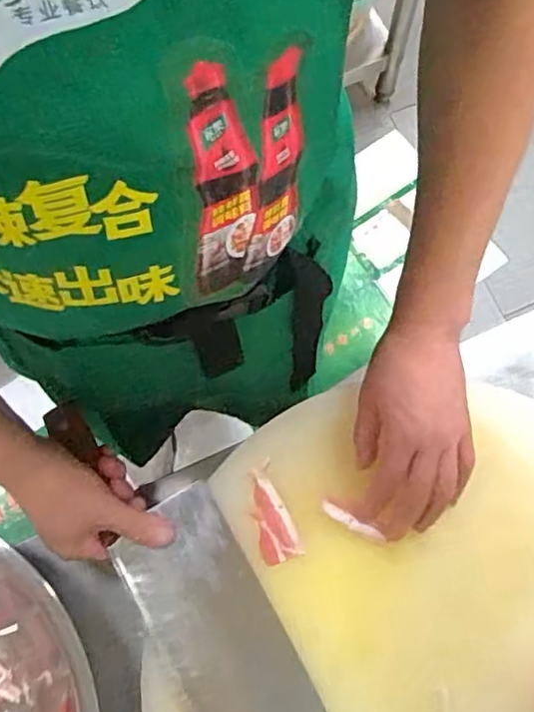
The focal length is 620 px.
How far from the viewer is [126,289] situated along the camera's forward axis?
0.33 m

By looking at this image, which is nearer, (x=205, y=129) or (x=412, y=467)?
(x=205, y=129)

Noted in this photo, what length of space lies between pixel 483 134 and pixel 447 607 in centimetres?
38.1

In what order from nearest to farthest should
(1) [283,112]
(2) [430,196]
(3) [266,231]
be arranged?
(1) [283,112] < (3) [266,231] < (2) [430,196]

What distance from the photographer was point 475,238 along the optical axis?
434mm

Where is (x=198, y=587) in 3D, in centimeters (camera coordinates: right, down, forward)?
(-5.6, 18.8, 52.9)

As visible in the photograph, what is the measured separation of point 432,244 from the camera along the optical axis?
451 mm

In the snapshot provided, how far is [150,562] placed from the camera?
1.727 ft

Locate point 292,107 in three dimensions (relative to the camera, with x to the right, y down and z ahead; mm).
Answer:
(13, -123, 298)

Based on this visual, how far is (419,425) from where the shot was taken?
484 mm

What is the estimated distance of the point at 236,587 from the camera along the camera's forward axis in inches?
20.85

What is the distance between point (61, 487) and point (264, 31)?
1.226 feet

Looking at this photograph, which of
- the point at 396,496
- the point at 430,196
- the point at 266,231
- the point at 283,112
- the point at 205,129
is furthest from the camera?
the point at 396,496

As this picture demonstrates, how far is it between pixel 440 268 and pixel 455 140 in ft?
0.30

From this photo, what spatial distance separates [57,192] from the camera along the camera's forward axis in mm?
274

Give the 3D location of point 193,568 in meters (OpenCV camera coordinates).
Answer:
(-0.060, 0.173, 0.531)

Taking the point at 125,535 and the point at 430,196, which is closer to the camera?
the point at 430,196

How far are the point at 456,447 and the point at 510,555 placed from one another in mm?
127

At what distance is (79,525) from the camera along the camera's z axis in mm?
497

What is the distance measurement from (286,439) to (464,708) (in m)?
0.25

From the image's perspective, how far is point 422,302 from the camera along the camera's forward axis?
18.42 inches

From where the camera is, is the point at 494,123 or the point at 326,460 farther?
the point at 326,460
